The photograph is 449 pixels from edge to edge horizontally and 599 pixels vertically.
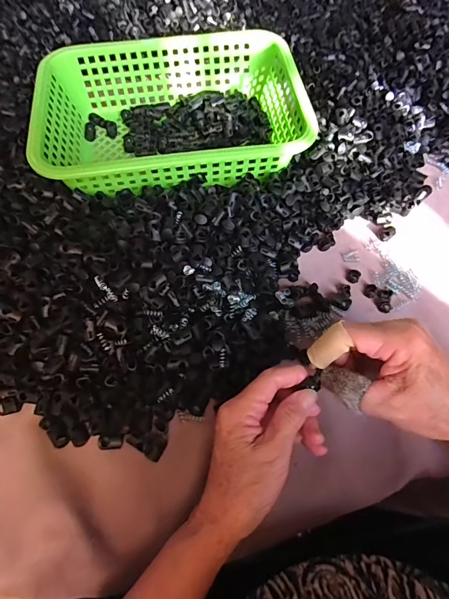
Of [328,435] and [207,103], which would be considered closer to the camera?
[328,435]

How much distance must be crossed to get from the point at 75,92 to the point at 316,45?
15.38 inches

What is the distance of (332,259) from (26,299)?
31.3 cm

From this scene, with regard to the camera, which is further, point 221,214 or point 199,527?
point 221,214

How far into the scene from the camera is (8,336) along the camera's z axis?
336 mm

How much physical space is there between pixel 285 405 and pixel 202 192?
0.26 metres

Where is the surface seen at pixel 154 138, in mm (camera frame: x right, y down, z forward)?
(-90, -208, 485)

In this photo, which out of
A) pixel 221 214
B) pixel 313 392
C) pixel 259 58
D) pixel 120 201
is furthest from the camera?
pixel 259 58

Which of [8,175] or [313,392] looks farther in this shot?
[8,175]

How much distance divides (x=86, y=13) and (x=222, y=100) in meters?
0.28

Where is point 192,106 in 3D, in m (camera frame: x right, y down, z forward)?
(-0.043, -0.257, 0.502)

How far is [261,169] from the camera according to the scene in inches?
16.52

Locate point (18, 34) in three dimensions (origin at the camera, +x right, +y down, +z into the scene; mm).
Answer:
(-303, -390, 553)

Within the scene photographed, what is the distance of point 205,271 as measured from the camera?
355mm

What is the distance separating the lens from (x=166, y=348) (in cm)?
34.7

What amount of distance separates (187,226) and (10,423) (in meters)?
0.24

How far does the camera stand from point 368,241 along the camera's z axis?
0.43 m

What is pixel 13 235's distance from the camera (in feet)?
1.19

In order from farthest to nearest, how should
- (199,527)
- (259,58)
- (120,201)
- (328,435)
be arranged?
(259,58) > (120,201) > (328,435) > (199,527)

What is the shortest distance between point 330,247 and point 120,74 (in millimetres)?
352

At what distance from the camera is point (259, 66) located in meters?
0.50

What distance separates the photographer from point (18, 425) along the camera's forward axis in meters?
0.33

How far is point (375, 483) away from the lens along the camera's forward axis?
32.4 cm
